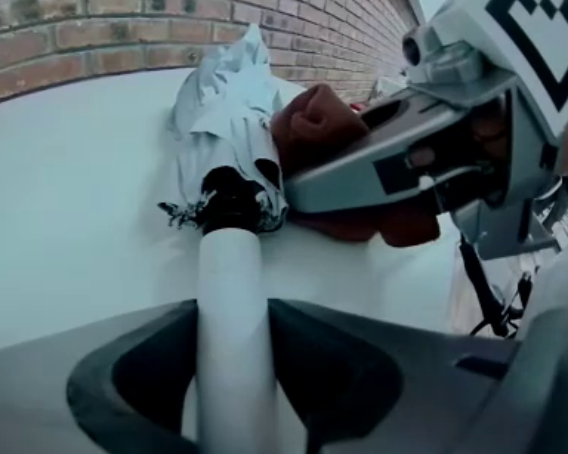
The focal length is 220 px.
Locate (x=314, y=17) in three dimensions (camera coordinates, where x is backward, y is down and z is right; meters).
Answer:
(-0.658, -0.796, 0.164)

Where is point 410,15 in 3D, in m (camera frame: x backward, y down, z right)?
(-1.507, -1.892, 1.339)

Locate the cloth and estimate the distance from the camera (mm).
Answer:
(329, 127), 109 mm

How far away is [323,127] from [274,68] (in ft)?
2.547

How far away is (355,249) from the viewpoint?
0.187m

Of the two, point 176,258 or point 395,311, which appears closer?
point 176,258

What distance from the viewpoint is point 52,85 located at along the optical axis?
0.220m

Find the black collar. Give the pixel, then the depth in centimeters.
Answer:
(237, 200), 11.7 centimeters

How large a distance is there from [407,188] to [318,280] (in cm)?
8.3

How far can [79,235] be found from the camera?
0.114 metres

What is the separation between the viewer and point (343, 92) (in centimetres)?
129.7

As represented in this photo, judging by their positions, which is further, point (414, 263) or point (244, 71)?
point (414, 263)

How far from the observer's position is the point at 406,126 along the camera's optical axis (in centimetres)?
9.4

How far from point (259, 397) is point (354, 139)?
0.422 feet

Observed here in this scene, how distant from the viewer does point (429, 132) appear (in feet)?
0.284

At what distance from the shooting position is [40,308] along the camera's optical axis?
79mm

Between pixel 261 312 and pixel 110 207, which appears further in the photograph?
pixel 110 207

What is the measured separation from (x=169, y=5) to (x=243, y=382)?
60.8cm

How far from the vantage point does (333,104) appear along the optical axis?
0.365ft
